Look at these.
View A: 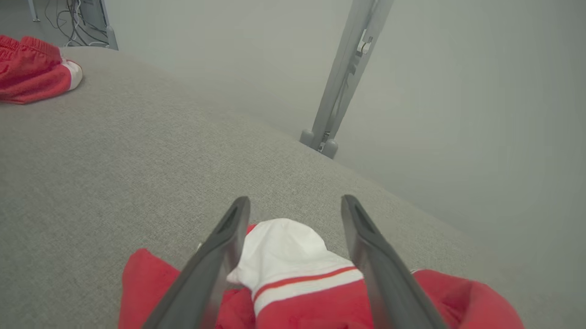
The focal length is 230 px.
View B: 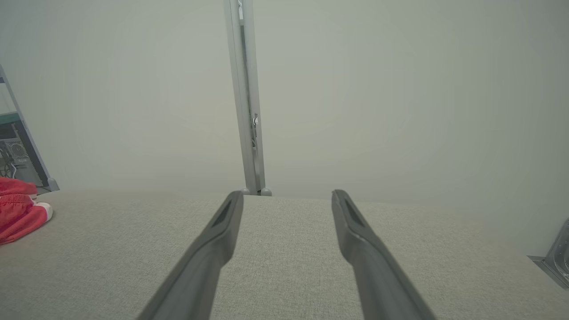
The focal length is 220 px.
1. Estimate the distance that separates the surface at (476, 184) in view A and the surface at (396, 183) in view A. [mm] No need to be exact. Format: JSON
{"value_mm": 165}
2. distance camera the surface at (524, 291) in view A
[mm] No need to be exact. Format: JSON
{"value_mm": 276}
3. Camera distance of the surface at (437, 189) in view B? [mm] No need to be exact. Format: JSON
{"value_mm": 635}
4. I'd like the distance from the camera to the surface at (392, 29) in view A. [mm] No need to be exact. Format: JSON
{"value_mm": 435}
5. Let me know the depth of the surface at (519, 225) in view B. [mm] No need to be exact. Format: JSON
{"value_mm": 619}
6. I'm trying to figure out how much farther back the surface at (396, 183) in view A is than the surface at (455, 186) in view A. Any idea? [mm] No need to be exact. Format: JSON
{"value_mm": 76}
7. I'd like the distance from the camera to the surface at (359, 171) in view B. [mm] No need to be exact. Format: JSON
{"value_mm": 666}
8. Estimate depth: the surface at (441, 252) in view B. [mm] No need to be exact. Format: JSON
{"value_mm": 293}
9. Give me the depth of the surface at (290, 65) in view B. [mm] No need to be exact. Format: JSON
{"value_mm": 599}
